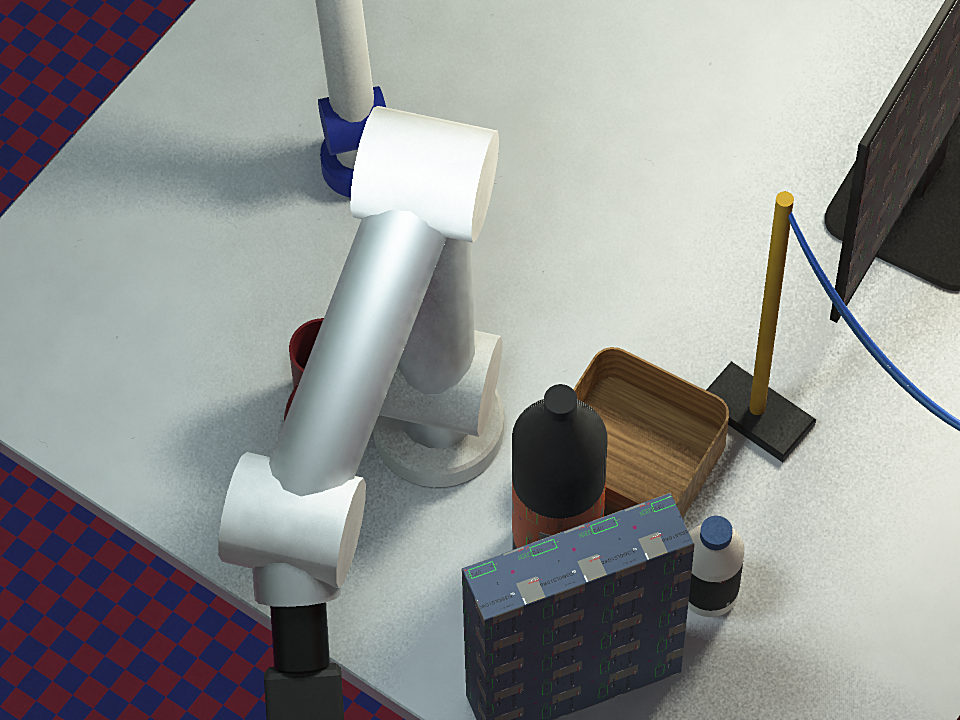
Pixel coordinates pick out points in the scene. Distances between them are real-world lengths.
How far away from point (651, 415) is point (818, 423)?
0.546 ft

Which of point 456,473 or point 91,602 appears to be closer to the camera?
point 456,473

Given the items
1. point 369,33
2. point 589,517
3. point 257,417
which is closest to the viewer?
point 589,517

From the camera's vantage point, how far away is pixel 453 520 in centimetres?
334.4

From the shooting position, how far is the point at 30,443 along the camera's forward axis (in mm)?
3390

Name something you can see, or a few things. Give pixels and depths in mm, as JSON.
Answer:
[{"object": "box", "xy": [578, 615], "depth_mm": 3048}, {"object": "bottle", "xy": [557, 466], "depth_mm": 3095}]

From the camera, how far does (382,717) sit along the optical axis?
404.0 cm

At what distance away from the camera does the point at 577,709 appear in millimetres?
3242

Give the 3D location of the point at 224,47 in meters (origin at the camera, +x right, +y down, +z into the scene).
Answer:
(-0.271, -0.331, 3.612)

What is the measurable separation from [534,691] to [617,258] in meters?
0.53

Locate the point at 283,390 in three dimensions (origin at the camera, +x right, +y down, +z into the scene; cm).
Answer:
(-19.7, 3.1, 341.5)

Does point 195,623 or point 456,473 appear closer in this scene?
point 456,473

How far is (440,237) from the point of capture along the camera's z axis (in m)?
2.94

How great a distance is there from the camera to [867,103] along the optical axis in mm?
3570

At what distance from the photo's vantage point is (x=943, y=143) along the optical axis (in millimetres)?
3477

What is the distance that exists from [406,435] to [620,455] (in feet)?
0.70

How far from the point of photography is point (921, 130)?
128.12 inches

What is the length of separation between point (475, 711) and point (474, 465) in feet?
0.84
